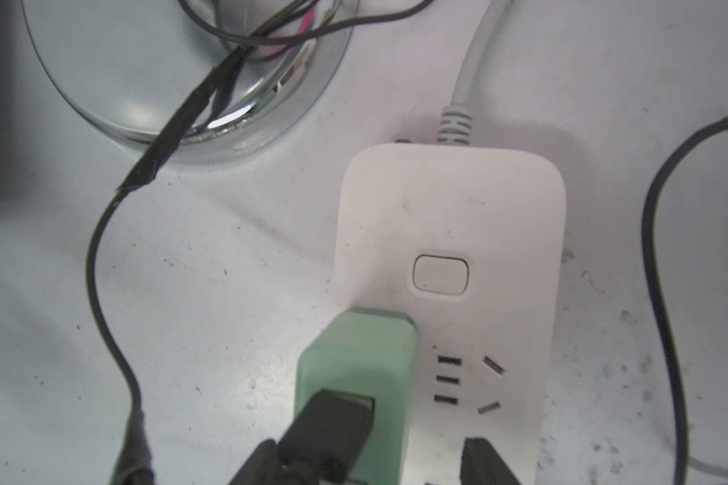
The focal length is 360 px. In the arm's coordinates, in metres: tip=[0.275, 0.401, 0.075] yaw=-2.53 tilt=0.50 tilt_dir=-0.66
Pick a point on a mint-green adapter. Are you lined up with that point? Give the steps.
Mint-green adapter: at (352, 355)
Where the gripper would land: (381, 458)
Offset right in the image ~ -0.005 m
Offset up in the image ~ 0.028 m
Image right, in the arm's axes = (cos(yaw), sin(yaw)) = (cos(-2.53), sin(-2.53)) = (-0.819, -0.574)
Image up, in the arm's axes = (-sin(yaw), cos(yaw)) = (0.574, -0.819)
Move = offset right * image right + offset up * image up = -0.005 * (-0.819, -0.574) + 0.028 * (0.574, -0.819) = (0.020, -0.020) m
New position = tip + move = (0.275, 0.401) + (0.020, -0.020) = (0.295, 0.381) m
Distance to move = sqrt(0.020**2 + (-0.020)**2) = 0.028 m
Lined up (within 0.02 m)? 0.028 >= 0.02, so no
